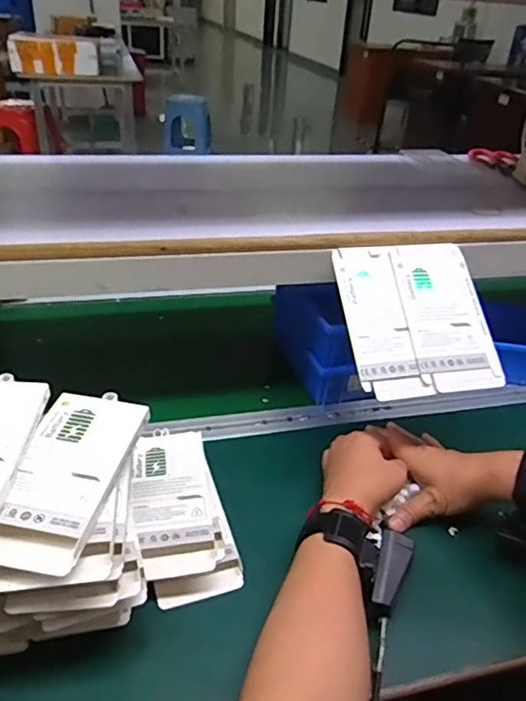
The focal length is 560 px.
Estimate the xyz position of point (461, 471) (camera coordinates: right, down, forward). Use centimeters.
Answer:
(19.1, 11.6, 53.9)

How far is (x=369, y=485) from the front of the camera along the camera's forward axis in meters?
0.519

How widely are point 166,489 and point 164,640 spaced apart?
12.5 centimetres

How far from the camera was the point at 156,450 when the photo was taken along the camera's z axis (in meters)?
0.561

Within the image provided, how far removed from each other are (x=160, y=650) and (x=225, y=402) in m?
0.305

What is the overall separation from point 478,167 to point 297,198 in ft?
0.947

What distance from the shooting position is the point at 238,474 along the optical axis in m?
0.570

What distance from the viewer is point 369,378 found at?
0.536 m

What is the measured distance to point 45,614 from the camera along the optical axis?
0.390 metres

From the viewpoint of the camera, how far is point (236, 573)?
1.626ft

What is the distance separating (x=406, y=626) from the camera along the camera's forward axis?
1.685ft

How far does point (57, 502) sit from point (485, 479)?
371 mm

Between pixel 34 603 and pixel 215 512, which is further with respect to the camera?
pixel 215 512

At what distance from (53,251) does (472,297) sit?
423 millimetres

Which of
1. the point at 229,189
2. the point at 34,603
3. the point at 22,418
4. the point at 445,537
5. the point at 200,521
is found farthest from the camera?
the point at 229,189

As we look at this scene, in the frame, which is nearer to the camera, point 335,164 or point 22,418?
point 22,418

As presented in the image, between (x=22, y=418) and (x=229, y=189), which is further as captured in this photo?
(x=229, y=189)

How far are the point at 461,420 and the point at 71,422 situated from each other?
1.604 ft

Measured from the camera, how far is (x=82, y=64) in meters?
2.543

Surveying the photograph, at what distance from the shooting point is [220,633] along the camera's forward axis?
1.543ft

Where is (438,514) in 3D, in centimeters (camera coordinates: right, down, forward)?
(17.1, 16.0, 54.8)

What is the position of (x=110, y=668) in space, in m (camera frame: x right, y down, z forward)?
(-0.120, 0.250, 0.441)

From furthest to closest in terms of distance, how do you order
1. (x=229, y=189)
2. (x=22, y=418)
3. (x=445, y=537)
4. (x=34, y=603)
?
(x=229, y=189) → (x=445, y=537) → (x=22, y=418) → (x=34, y=603)
